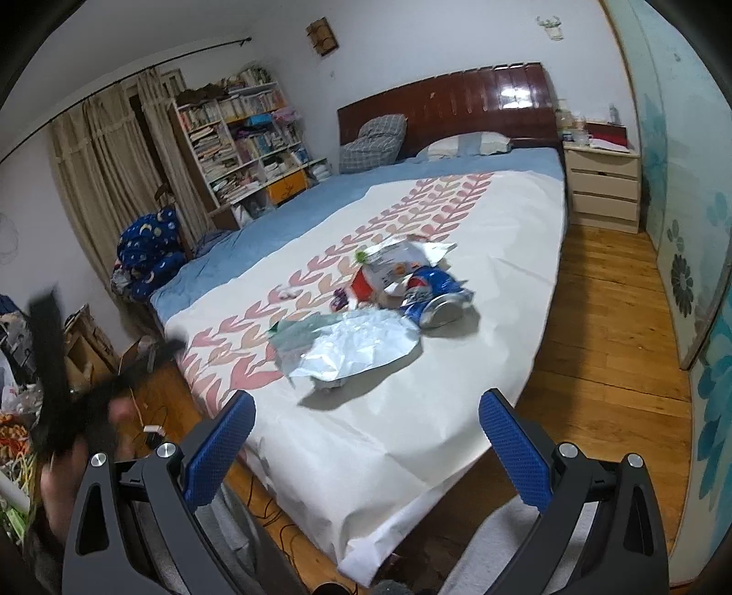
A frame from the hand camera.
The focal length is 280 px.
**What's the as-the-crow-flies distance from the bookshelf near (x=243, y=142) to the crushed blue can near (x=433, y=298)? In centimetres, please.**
269.6

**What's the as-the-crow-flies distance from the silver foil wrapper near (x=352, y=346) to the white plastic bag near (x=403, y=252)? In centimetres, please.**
14.0

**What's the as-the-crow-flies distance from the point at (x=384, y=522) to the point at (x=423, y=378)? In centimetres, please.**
15.4

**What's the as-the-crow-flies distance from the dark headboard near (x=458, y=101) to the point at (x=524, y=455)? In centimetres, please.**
218.3

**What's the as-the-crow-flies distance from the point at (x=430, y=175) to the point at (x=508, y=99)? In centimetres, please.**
99.1

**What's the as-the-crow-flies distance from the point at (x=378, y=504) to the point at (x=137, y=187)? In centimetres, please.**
272.5

